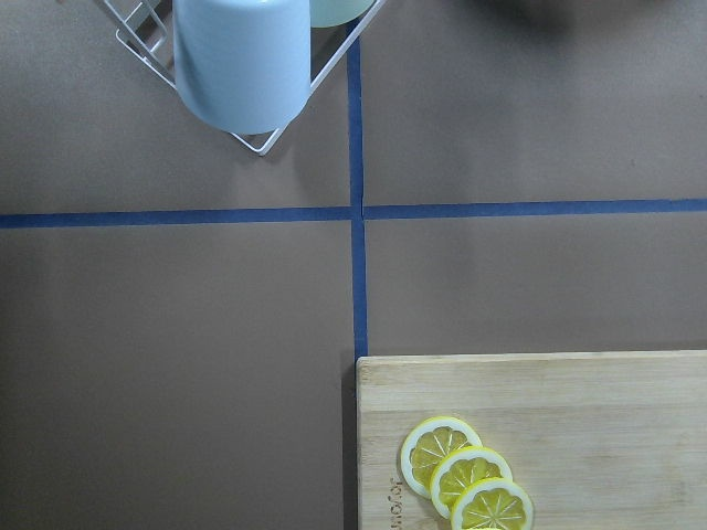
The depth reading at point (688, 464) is 0.369 metres.
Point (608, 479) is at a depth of 0.368 metres.
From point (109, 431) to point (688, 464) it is 0.421 metres.
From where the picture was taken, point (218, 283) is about 0.375 metres away.
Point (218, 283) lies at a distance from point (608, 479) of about 0.315 metres.
